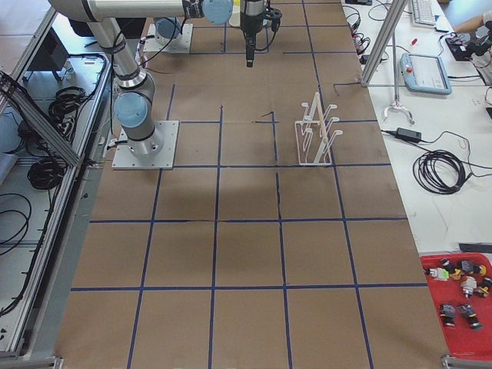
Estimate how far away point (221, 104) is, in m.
1.35
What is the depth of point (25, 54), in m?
1.51
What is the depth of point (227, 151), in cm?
121.9
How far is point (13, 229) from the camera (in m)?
1.74
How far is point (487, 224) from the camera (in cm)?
111.9
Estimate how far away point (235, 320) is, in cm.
89.7
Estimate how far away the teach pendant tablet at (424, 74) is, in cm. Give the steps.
Edges: (401, 74), (447, 74)
True size ≈ 23.9 cm
Size in pixels = 447 − 401 = 46 px
Focal length ≈ 280 px
Depth = focal length × true size ÷ size in pixels = 280 × 23.9 ÷ 46 = 145.5 cm
